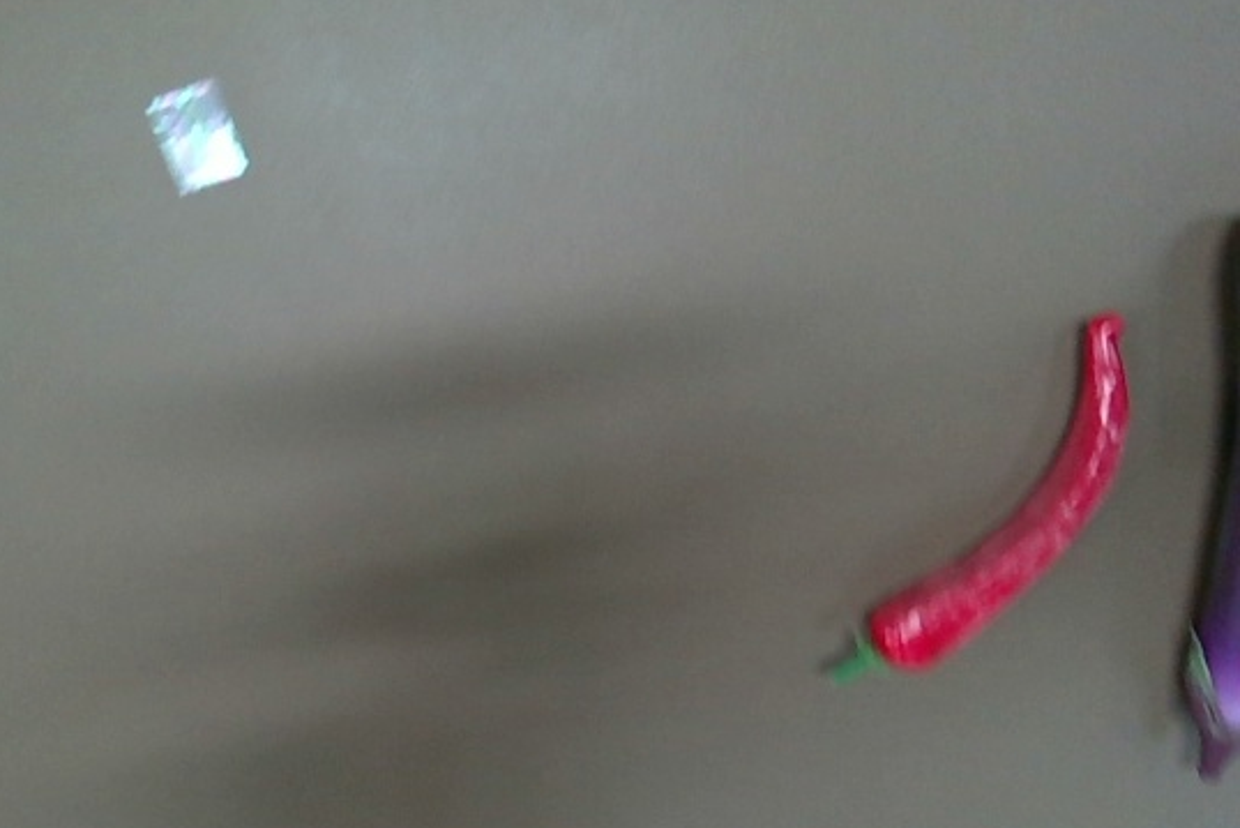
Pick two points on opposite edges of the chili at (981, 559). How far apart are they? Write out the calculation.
Physical span ≈ 14.7 cm
Endpoints: (899, 670), (1126, 368)
Apparent span = √((1126 − 899)² + (670 − 368)²) = 378 px
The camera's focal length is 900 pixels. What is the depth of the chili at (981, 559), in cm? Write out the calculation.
Depth = focal length × physical span / apparent span = 900 × 14.7 / 378 = 35.0 cm
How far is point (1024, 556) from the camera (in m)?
0.360
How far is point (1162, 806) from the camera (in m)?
0.432
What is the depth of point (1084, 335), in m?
0.349
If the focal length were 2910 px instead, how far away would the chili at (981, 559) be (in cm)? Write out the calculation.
Depth = focal length × physical span / apparent span = 2910 × 14.7 / 378 = 113.2 cm
